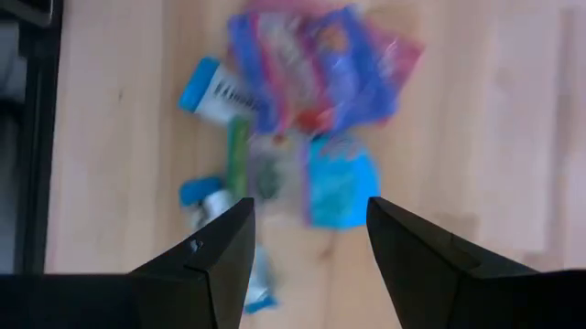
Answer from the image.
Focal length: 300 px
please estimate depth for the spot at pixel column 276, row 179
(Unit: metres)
That's 0.175m.

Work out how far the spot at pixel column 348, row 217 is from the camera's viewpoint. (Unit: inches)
Its depth is about 6.9in.

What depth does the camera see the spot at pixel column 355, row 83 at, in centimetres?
Looks like 17.2cm.

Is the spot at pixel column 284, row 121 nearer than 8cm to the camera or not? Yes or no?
No

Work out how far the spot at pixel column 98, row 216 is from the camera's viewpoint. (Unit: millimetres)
Depth: 192mm.

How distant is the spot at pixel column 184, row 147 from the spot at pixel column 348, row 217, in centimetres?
Straight line: 11.0cm.

